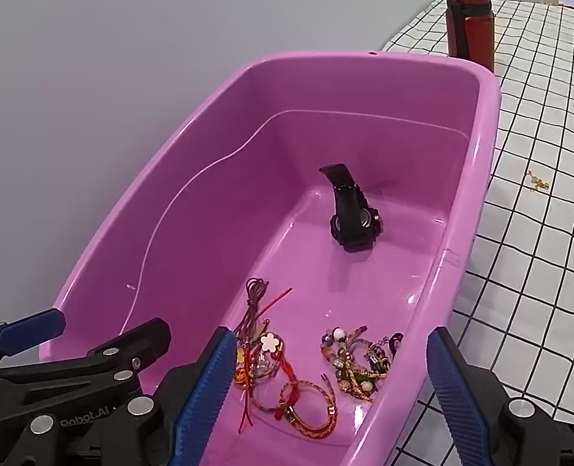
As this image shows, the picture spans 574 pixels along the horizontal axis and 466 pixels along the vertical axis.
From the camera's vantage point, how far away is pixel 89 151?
0.992ft

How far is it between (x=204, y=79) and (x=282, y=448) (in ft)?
1.281

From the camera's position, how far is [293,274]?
0.393 m

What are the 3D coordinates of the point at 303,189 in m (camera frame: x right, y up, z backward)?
(0.020, 0.054, -0.445)

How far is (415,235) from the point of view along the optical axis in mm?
368

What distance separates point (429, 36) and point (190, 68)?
20.12 inches

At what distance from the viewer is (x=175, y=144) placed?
0.965 feet

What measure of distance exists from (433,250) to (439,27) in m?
0.559

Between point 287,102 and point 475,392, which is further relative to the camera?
point 287,102

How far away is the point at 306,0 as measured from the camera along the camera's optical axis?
0.434m

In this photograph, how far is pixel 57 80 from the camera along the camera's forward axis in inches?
9.88

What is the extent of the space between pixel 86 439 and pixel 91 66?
31.6 cm

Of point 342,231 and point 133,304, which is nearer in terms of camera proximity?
point 133,304

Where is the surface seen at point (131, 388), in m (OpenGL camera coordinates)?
(-0.056, -0.053, -0.110)

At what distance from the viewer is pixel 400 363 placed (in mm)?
133

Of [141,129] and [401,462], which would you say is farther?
[141,129]

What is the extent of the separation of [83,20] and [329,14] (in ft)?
1.218

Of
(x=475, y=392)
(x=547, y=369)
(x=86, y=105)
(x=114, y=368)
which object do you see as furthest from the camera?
(x=86, y=105)

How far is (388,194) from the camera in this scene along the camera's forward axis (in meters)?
0.392

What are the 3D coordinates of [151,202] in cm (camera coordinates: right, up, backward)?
(-11.4, 2.6, -28.7)

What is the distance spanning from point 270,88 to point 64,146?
21.1 cm

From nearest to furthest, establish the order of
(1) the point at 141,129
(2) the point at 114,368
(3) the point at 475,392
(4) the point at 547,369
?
(3) the point at 475,392 < (2) the point at 114,368 < (4) the point at 547,369 < (1) the point at 141,129

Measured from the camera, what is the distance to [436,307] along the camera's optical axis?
0.141 meters
